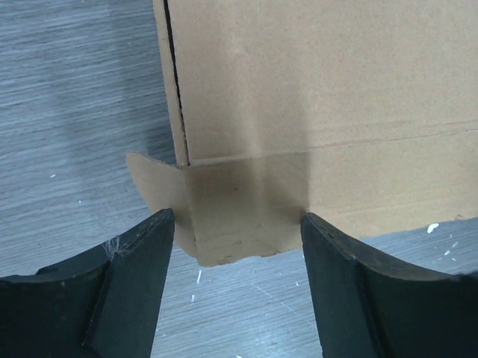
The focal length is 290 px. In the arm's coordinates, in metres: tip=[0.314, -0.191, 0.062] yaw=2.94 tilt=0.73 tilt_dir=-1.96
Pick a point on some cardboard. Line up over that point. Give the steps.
Cardboard: pixel (332, 110)
Spot straight below the gripper: (235, 213)
Gap right in the image: about 0.048 m
Gap up in the image: about 0.053 m
Image right, in the arm's axes = (cos(yaw), sin(yaw)) = (cos(2.94), sin(2.94)) = (-0.980, 0.200)
Image up, in the arm's axes = (-sin(yaw), cos(yaw)) = (-0.200, -0.980)
Move = gap right * image right + gap up * image up = 0.048 * (-0.980, 0.200) + 0.053 * (-0.200, -0.980) = (-0.058, -0.042) m
New position = tip + move = (0.314, -0.191) + (-0.058, -0.042) = (0.256, -0.233) m
Distance to move = sqrt((-0.058)^2 + (-0.042)^2) = 0.072 m
Already lined up (within 0.02 m)? 0.072 >= 0.02, so no
